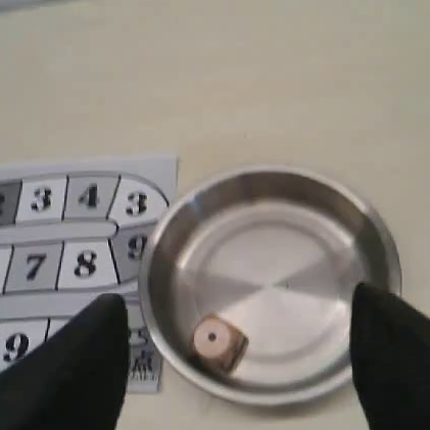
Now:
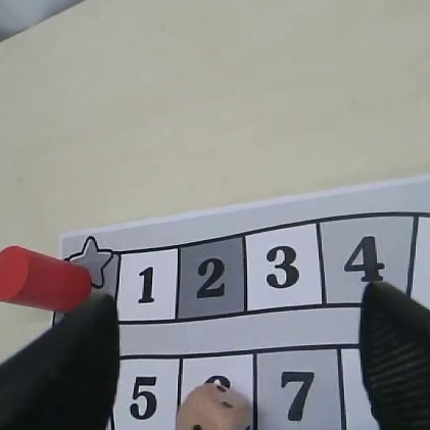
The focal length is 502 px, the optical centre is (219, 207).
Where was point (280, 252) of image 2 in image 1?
[42, 191]
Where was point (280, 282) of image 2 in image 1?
[38, 207]
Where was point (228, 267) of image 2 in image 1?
[7, 198]
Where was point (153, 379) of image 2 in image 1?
out of view
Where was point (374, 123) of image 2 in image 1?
[111, 126]
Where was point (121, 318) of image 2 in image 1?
out of view
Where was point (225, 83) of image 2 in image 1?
[30, 90]
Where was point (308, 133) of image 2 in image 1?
[75, 126]
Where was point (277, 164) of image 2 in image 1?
[52, 142]
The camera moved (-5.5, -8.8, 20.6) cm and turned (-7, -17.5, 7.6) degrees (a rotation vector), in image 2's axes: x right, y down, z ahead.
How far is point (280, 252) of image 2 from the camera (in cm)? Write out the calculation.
Match in image 1: (42, 191)
Lens distortion: small
Without the rotation = (42, 191) rotated by (7, 17.5, -7.6) degrees = (197, 144)
Parallax in y = 144 - 252 = -108 px
Pixels from centre = 144 - 207 = -63 px
Depth = (focal length * move down - pixels from centre * move ahead) / parallax = (502 * (-8.8) - (-63) * 20.6) / (-108) = (-4417.6 - (-1297.8)) / (-108) = -3119.8 / (-108) = 28.9 cm
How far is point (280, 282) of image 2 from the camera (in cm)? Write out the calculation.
Match in image 1: (38, 207)
Lens distortion: small
Without the rotation = (38, 207) rotated by (7, 17.5, -7.6) degrees = (195, 160)
Parallax in y = 160 - 282 = -122 px
Pixels from centre = 160 - 207 = -47 px
Depth = (focal length * move down - pixels from centre * move ahead) / parallax = (502 * (-8.8) - (-47) * 20.6) / (-122) = (-4417.6 - (-968.2)) / (-122) = -3449.4 / (-122) = 28.3 cm
